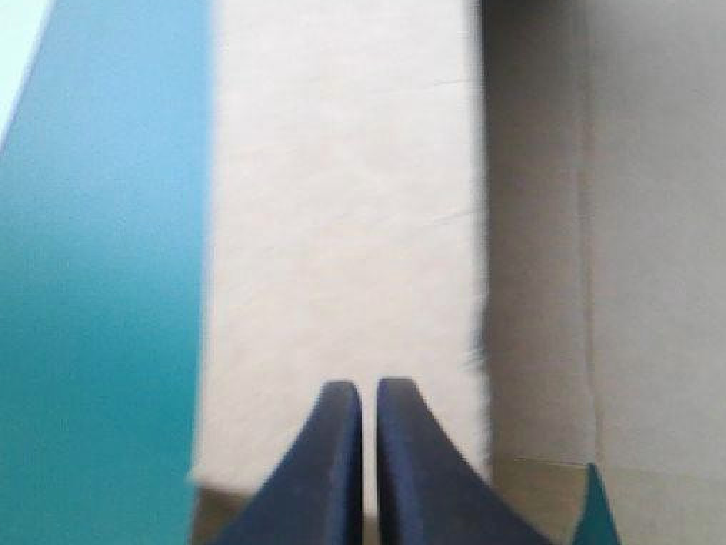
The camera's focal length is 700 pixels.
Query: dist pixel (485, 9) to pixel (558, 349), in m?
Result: approx. 0.200 m
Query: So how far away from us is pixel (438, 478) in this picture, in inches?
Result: approx. 3.4 in
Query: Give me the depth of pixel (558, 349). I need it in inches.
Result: approx. 14.3 in
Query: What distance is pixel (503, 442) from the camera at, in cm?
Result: approx. 37.0 cm
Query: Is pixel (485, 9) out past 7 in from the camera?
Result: yes
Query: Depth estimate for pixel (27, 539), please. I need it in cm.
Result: approx. 46.0 cm
